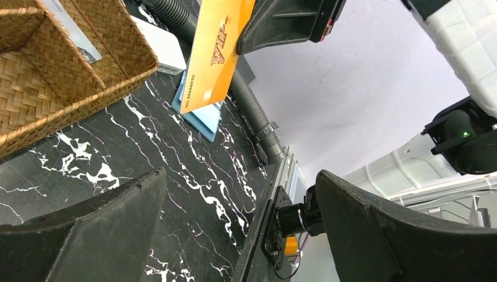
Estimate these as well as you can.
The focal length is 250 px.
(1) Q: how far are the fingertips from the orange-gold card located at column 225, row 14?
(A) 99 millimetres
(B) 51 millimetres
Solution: A
